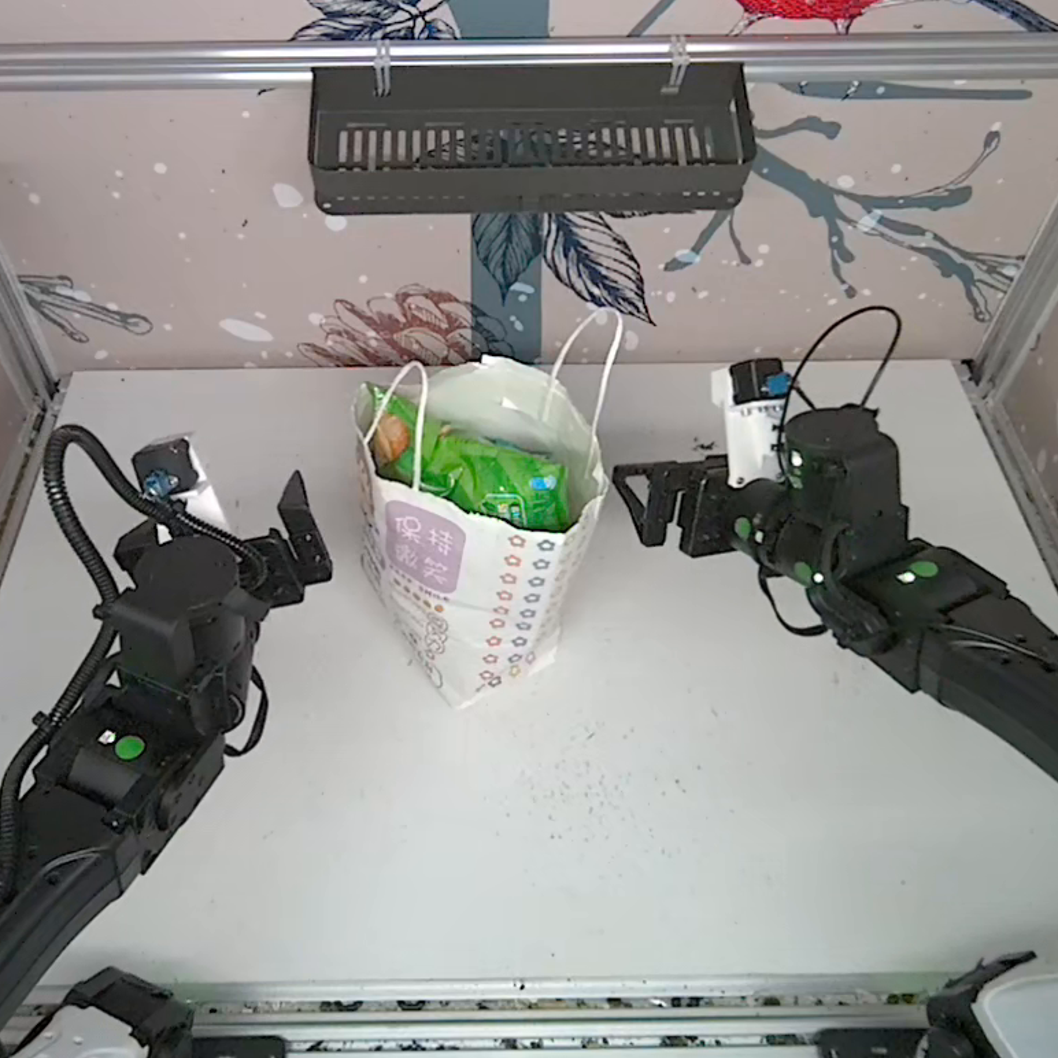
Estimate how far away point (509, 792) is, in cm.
89.6
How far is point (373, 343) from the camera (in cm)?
123.5
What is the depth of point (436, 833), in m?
0.88
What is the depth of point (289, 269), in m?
1.15
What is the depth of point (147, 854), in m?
0.54
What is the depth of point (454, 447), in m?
0.85
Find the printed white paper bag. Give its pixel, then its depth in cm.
(477, 522), 77.8 cm
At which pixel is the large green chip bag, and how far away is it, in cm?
(407, 446), 84.5 cm
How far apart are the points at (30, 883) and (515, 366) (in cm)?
55.5
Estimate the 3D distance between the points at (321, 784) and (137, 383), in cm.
58.8
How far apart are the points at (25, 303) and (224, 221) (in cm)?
28.2
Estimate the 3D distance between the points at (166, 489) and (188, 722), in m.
0.14
